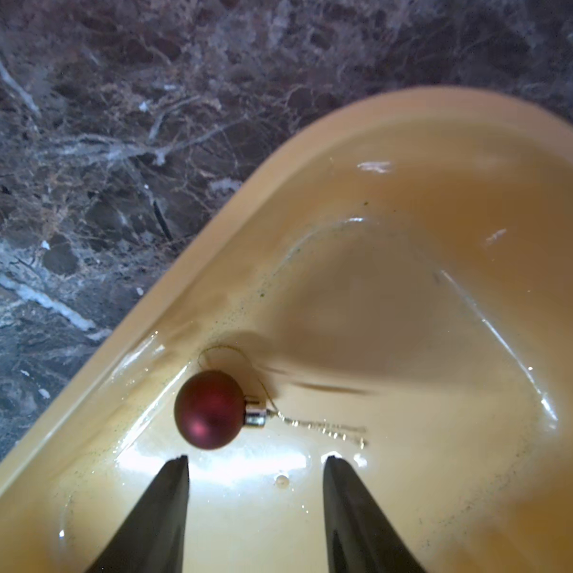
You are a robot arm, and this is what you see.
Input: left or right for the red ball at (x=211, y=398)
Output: left
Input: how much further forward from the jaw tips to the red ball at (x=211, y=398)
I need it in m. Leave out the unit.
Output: 0.030
